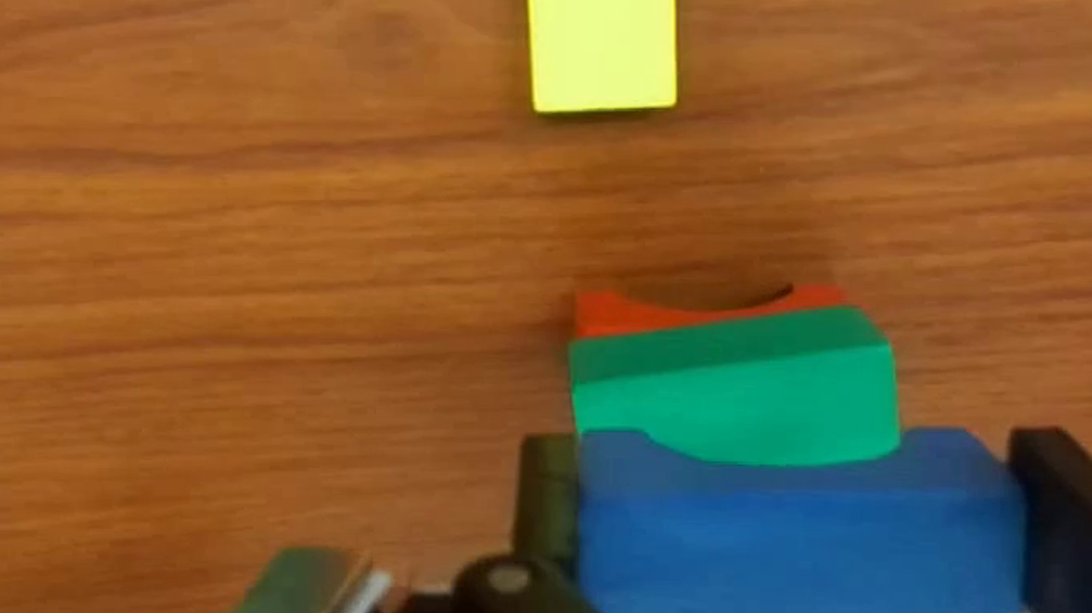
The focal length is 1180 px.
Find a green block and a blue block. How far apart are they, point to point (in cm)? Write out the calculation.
Green block: pixel (766, 389), depth ≈ 17.7 cm
Blue block: pixel (823, 579), depth ≈ 15.8 cm
Difference across the image ≈ 2.6 cm
Depth difference = 17.7 - 15.8 = 1.9 cm
Distance = √(difference across the image² + depth difference²) = √(2.6² + 1.9²) = 3.2 cm
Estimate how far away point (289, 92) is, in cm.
25.9
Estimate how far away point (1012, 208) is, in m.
0.275
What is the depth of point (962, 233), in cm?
27.6
